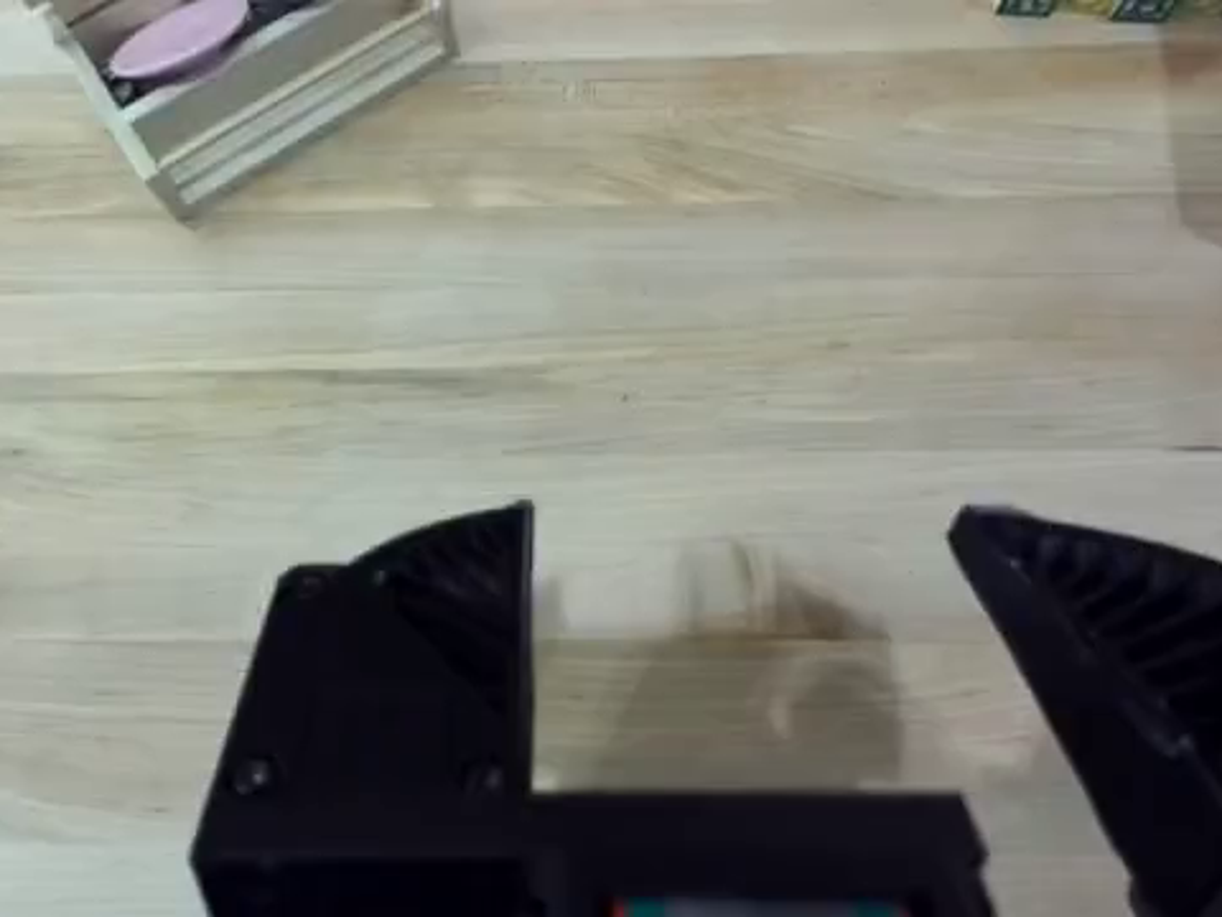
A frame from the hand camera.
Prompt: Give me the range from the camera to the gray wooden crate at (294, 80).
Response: ~51 cm

